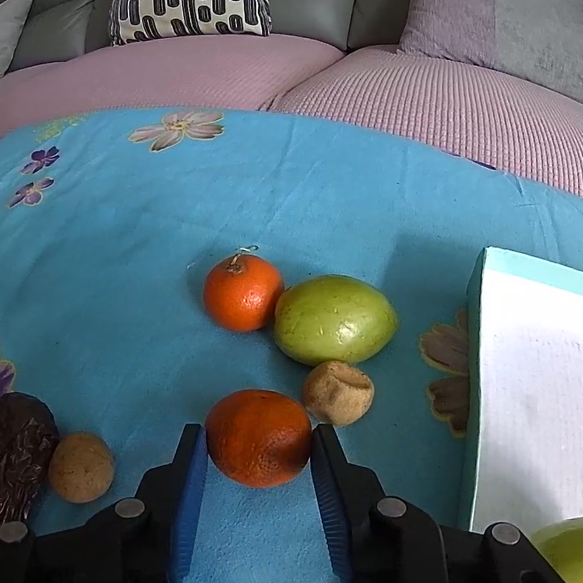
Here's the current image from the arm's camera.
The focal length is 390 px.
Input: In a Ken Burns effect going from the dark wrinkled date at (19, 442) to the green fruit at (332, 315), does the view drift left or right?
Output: Right.
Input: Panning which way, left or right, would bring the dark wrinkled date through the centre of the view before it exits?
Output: Left.
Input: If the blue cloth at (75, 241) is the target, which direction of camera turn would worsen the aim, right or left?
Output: Right.
